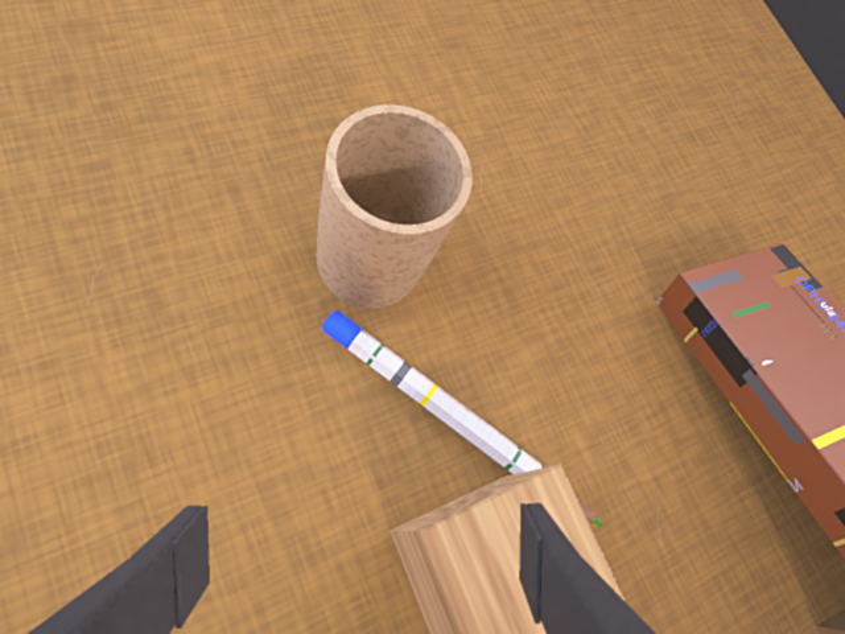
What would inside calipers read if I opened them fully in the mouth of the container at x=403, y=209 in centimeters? 4.1
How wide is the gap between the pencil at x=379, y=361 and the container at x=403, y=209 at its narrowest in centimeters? 0.7
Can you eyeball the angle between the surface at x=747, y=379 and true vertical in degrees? 0
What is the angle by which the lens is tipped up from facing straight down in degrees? 23
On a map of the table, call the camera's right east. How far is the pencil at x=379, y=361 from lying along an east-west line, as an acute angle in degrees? 35
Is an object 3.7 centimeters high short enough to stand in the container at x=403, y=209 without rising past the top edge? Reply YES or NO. YES
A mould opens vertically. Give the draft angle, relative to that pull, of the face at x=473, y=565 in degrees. 90
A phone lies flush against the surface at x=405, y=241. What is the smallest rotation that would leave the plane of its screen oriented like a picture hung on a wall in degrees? 0
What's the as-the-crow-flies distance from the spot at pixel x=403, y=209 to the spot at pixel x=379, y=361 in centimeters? 6.5
